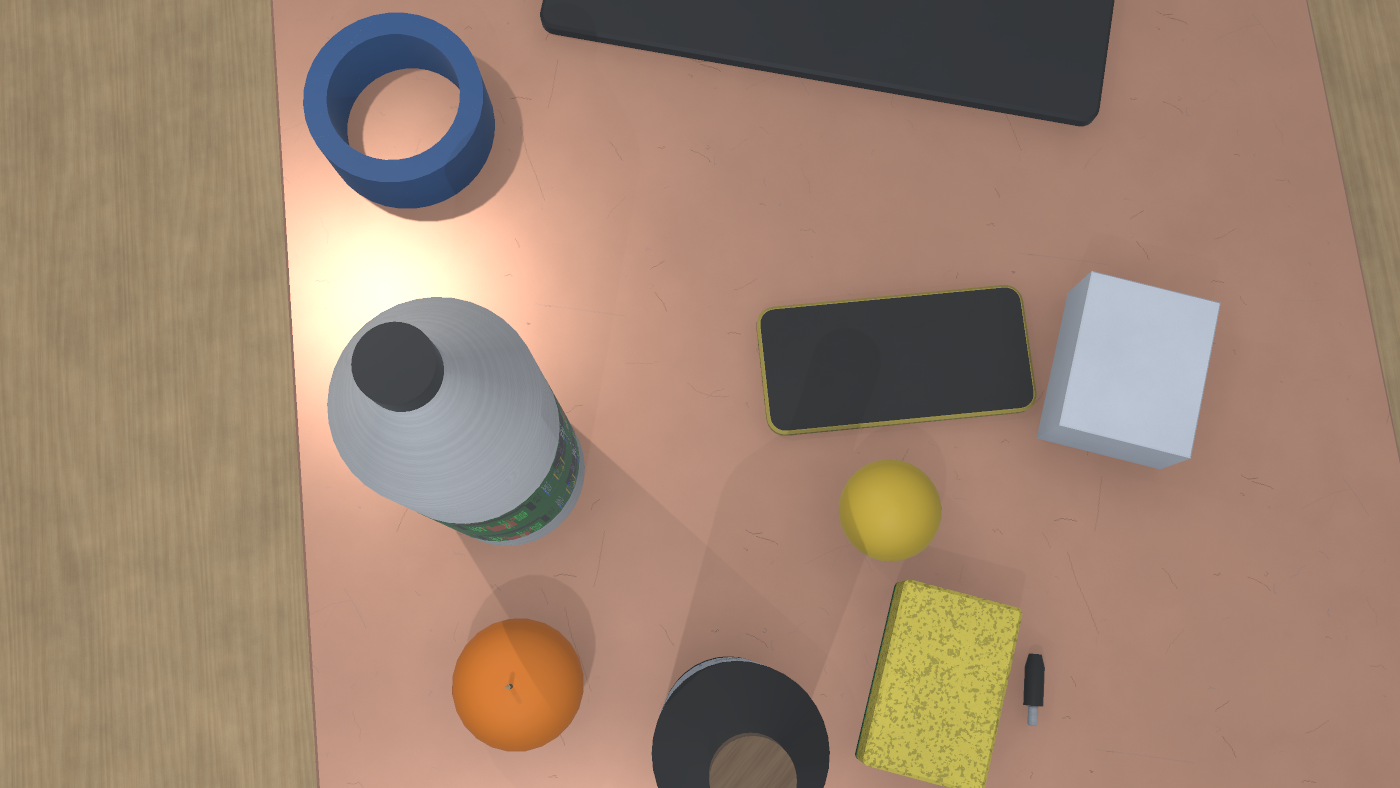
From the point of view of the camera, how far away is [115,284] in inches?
57.62

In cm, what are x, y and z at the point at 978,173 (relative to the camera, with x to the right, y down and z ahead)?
(16.8, -13.3, 82.1)

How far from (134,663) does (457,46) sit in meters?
0.891

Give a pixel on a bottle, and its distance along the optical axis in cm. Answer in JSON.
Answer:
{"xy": [455, 422], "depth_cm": 51.5}

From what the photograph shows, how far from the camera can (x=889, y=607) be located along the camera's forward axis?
773 mm

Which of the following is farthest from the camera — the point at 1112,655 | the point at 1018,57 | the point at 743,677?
the point at 1018,57

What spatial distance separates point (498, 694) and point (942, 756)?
23.7 cm

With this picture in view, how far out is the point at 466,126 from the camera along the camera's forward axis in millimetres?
773

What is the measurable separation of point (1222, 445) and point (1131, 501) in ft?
0.210

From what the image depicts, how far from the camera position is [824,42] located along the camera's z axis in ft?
2.698

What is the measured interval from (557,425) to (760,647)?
0.717 feet

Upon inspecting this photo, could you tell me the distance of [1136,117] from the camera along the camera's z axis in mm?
828

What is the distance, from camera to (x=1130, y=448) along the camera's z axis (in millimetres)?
755

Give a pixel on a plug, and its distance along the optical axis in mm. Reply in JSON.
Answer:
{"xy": [1034, 686], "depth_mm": 757}

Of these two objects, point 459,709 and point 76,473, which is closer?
point 459,709

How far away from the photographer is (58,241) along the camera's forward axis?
4.828 feet

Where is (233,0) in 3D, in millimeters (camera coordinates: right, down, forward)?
(-522, -440, 1522)

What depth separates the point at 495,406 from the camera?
0.531 metres

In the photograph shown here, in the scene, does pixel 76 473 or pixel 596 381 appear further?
pixel 76 473
